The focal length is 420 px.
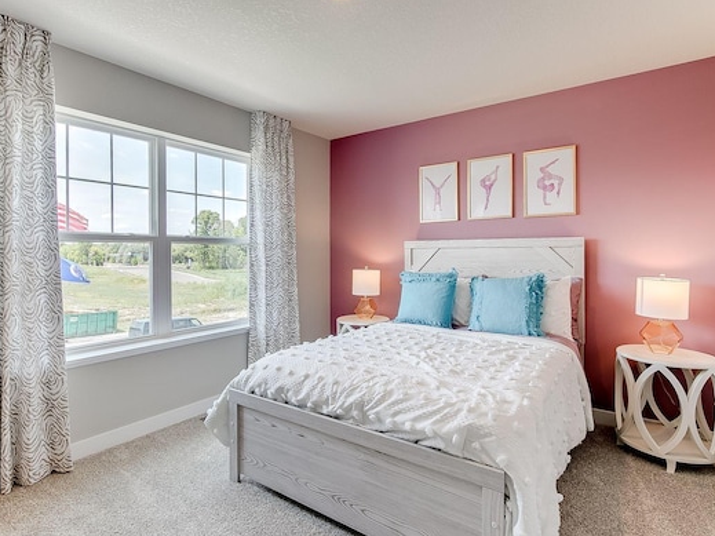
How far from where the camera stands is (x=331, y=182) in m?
4.54

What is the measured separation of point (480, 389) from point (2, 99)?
2797 millimetres

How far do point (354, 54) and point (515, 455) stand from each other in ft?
7.61

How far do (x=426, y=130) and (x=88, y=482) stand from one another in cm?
363

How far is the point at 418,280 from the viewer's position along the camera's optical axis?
345 cm

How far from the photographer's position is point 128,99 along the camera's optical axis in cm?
273

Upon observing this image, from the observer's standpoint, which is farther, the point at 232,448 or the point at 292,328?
the point at 292,328

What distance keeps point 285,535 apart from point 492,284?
206cm

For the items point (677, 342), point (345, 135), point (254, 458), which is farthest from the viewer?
point (345, 135)

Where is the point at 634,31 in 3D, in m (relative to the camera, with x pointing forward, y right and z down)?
(2.35, 1.55, -1.33)

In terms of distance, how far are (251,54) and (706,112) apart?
2929mm

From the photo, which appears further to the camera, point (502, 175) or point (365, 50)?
point (502, 175)

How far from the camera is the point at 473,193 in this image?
3.64m

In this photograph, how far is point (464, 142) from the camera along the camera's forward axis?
3.67 m

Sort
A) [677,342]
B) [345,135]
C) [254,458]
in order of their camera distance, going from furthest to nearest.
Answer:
[345,135] → [677,342] → [254,458]

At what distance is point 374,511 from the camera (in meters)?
1.77

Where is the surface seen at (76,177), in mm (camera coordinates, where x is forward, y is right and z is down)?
(2598, -1813, -587)

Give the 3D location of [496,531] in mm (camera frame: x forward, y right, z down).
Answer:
(1469, 476, 903)

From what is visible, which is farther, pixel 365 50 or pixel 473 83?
pixel 473 83

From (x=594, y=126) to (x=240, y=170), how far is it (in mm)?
2865

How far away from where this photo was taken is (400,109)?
359 cm

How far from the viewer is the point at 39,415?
7.32ft

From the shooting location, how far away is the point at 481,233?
143 inches
